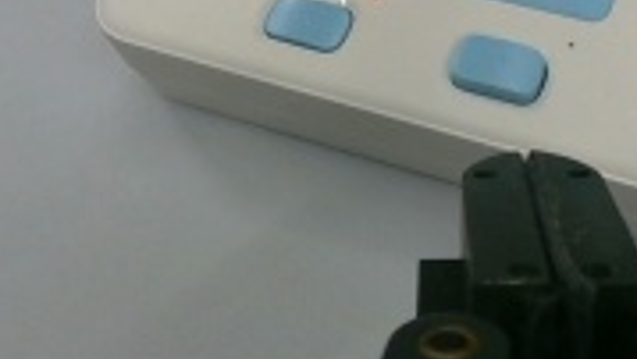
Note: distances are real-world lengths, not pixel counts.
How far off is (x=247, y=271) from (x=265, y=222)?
1.2cm

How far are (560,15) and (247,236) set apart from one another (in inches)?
3.35

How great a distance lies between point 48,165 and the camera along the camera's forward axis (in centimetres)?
20.3

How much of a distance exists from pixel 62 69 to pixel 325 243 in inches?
3.46

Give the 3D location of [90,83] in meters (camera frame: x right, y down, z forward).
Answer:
(-0.056, -0.025, 0.210)

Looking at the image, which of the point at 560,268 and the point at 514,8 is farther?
the point at 514,8

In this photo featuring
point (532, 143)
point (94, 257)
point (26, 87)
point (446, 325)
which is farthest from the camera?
point (26, 87)

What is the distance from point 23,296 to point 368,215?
0.264ft

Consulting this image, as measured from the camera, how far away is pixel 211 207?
0.613 ft

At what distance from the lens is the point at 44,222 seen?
197mm

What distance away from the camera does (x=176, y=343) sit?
0.578ft

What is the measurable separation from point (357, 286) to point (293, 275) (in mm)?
15

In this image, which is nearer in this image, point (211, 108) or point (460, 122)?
point (460, 122)

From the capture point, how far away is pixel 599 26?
146 millimetres

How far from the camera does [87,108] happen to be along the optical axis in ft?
0.678

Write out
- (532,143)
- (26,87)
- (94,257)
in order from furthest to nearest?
(26,87) > (94,257) > (532,143)

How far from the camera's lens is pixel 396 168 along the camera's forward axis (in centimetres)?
17.9

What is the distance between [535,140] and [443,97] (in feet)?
0.067

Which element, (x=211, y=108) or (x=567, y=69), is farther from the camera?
(x=211, y=108)

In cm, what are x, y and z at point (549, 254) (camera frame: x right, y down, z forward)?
(2.5, 0.8, 8.2)

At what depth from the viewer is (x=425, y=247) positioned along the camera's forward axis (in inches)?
6.68

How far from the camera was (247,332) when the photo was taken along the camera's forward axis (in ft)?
0.567

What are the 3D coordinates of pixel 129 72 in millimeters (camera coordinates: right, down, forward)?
(-47, -27, 208)
